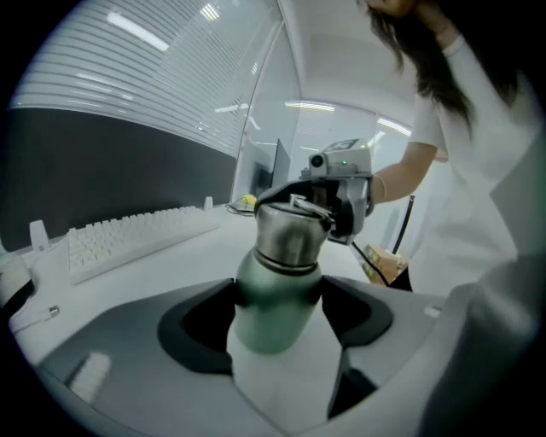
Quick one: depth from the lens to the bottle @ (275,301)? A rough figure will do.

8 centimetres

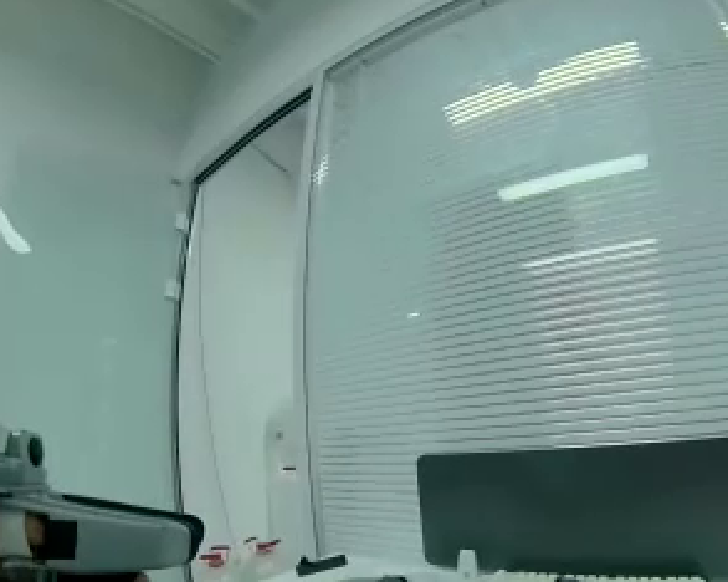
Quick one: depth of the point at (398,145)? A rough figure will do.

105 centimetres

